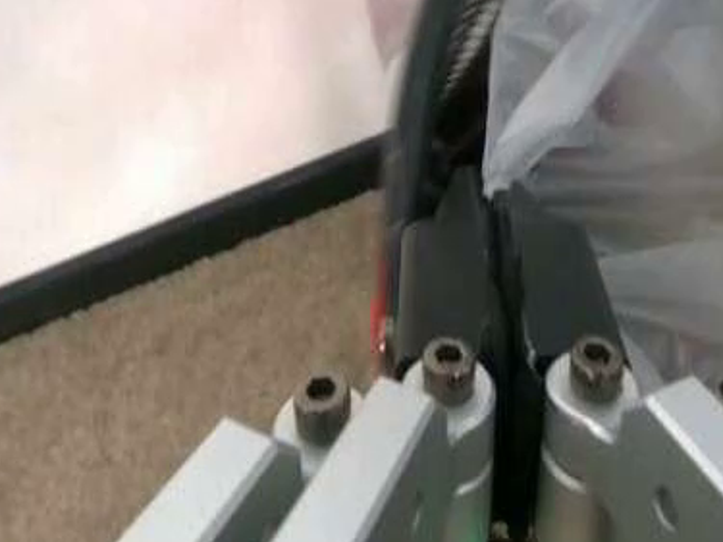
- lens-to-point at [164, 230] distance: 557 mm
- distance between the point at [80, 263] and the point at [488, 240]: 504 mm
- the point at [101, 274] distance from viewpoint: 567 mm
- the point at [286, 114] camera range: 511 mm
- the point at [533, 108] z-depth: 132 mm
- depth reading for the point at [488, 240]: 122 mm
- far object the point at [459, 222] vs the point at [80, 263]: the point at [80, 263]
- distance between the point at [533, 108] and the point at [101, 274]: 507 mm
